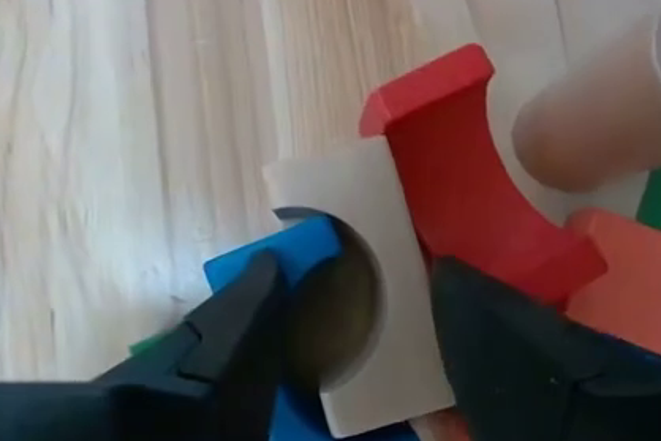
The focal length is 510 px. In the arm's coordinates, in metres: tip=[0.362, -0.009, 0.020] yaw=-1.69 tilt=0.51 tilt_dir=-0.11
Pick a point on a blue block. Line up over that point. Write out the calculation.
Blue block: pixel (280, 255)
Spot straight below the gripper: (355, 282)
Error right in the picture ≈ -0.016 m
Error up in the picture ≈ 0.005 m
Picture right, in the arm's axes = (cos(yaw), sin(yaw)) = (cos(-1.69), sin(-1.69)) = (-0.119, -0.993)
Picture up, in the arm's axes = (-sin(yaw), cos(yaw)) = (0.993, -0.119)
Move = error right * picture right + error up * picture up = -0.016 * (-0.119, -0.993) + 0.005 * (0.993, -0.119) = (0.007, 0.015) m
Goal = tip + move = (0.362, -0.009) + (0.007, 0.015) = (0.369, 0.006) m
Length of the move = sqrt(0.007^2 + 0.015^2) = 0.017 m
Lined up already (within 0.02 m)? 0.017 < 0.02, so yes
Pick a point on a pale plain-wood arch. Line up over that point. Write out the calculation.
Pale plain-wood arch: pixel (405, 283)
Spot straight below the gripper: (355, 282)
Error right in the picture ≈ 0.008 m
Error up in the picture ≈ 0.000 m
Picture right, in the arm's axes = (cos(yaw), sin(yaw)) = (cos(-1.69), sin(-1.69)) = (-0.119, -0.993)
Picture up, in the arm's axes = (-sin(yaw), cos(yaw)) = (0.993, -0.119)
Move = error right * picture right + error up * picture up = 0.008 * (-0.119, -0.993) + 0.000 * (0.993, -0.119) = (-0.001, -0.008) m
Goal = tip + move = (0.362, -0.009) + (-0.001, -0.008) = (0.361, -0.017) m
Length of the move = sqrt((-0.001)^2 + (-0.008)^2) = 0.008 m
Lined up already (within 0.02 m)? 0.008 < 0.02, so yes
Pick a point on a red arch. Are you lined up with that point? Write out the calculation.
Red arch: pixel (462, 173)
Spot straight below the gripper: (355, 282)
Error right in the picture ≈ 0.022 m
Error up in the picture ≈ 0.022 m
Picture right, in the arm's axes = (cos(yaw), sin(yaw)) = (cos(-1.69), sin(-1.69)) = (-0.119, -0.993)
Picture up, in the arm's axes = (-sin(yaw), cos(yaw)) = (0.993, -0.119)
Move = error right * picture right + error up * picture up = 0.022 * (-0.119, -0.993) + 0.022 * (0.993, -0.119) = (0.019, -0.024) m
Goal = tip + move = (0.362, -0.009) + (0.019, -0.024) = (0.381, -0.033) m
Length of the move = sqrt(0.019^2 + (-0.024)^2) = 0.031 m
Lined up (within 0.02 m)? 0.031 >= 0.02, so no
